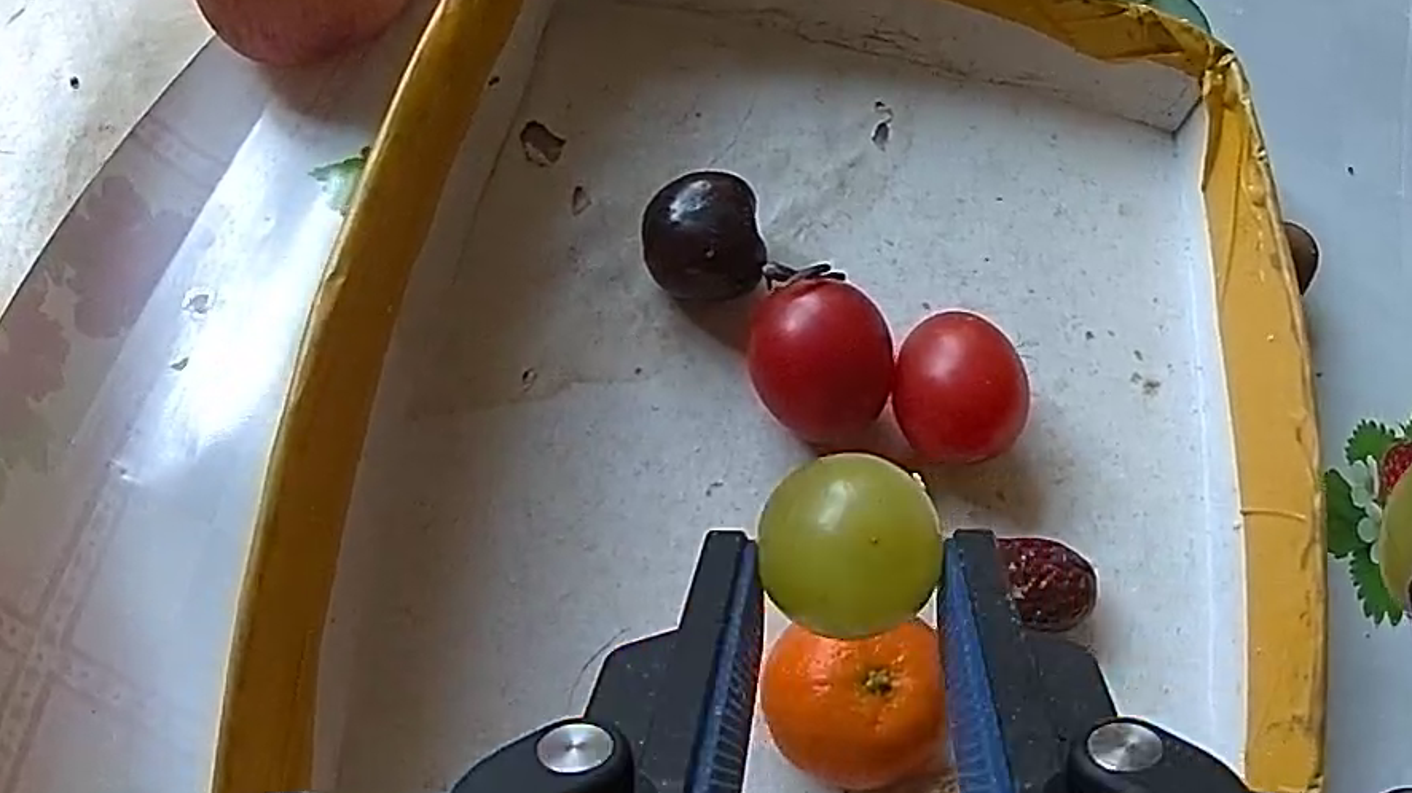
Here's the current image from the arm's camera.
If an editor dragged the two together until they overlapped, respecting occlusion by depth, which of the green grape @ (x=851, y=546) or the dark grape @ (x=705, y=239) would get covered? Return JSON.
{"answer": "the dark grape"}
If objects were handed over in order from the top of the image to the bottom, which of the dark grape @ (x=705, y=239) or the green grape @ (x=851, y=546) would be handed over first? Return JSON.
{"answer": "the dark grape"}
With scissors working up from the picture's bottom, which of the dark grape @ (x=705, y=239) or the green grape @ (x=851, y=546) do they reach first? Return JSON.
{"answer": "the green grape"}
